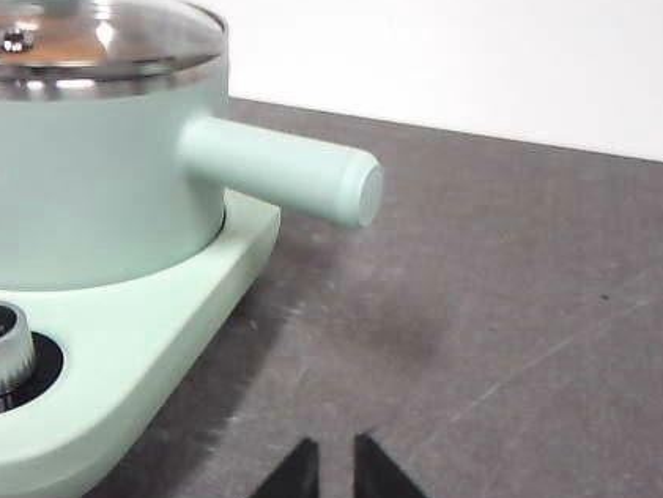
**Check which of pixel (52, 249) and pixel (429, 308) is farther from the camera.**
pixel (429, 308)

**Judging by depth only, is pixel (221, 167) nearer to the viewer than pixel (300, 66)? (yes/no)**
yes

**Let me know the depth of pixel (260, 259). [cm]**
37.7 cm

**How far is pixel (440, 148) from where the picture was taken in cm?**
67.5 cm

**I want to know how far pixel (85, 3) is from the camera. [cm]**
30.3 cm

